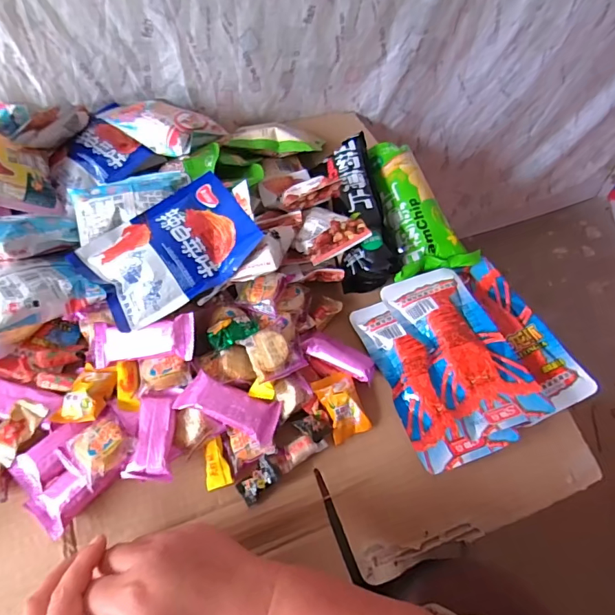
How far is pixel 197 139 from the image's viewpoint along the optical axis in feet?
1.82

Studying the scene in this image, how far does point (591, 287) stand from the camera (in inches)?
44.29

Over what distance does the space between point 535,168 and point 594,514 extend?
2.476 ft

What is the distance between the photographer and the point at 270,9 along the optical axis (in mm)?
540

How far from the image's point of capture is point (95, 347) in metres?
0.43

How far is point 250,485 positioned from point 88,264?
0.886 feet

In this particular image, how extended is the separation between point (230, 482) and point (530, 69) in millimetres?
833

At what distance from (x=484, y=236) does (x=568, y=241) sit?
0.23 m

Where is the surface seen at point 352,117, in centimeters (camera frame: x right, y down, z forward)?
(7.6, -32.0, 73.1)

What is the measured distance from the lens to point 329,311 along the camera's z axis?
50.9 cm

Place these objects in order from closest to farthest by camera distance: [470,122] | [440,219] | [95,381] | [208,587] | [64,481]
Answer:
[208,587] < [64,481] < [95,381] < [440,219] < [470,122]

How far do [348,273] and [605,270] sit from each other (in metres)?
0.98

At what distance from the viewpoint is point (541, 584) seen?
0.78 meters

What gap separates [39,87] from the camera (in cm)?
53.5

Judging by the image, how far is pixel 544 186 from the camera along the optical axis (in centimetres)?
114.6

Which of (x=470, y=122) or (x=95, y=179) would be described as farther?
(x=470, y=122)

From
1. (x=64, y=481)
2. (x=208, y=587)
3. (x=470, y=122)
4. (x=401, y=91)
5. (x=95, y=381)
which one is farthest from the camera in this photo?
(x=470, y=122)

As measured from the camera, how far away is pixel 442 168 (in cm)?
93.0

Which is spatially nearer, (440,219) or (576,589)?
(440,219)

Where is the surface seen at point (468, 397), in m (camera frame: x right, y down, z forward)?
(0.164, 0.091, 0.440)

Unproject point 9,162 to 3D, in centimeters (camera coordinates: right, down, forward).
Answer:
(-32.6, -15.8, 47.3)

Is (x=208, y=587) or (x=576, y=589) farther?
(x=576, y=589)

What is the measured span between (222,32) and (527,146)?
2.394 feet
